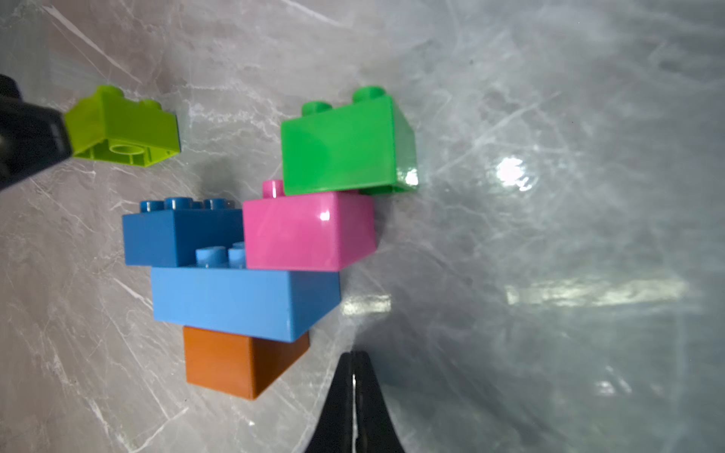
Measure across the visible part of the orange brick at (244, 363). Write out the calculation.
Physical span ≈ 3.6 cm
Edges: (185, 361), (289, 366)
Span in pixels = √((289 - 185)² + (366 - 361)²) = 104 px
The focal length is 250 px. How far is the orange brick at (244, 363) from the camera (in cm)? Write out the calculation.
Distance from the camera = focal length × physical span / span in pixels = 250 × 3.6 / 104 = 8.7 cm
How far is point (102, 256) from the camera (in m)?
0.168
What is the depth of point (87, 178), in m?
0.171
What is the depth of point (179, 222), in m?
0.093
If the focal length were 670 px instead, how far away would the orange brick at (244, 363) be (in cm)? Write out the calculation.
Distance from the camera = focal length × physical span / span in pixels = 670 × 3.6 / 104 = 23.2 cm
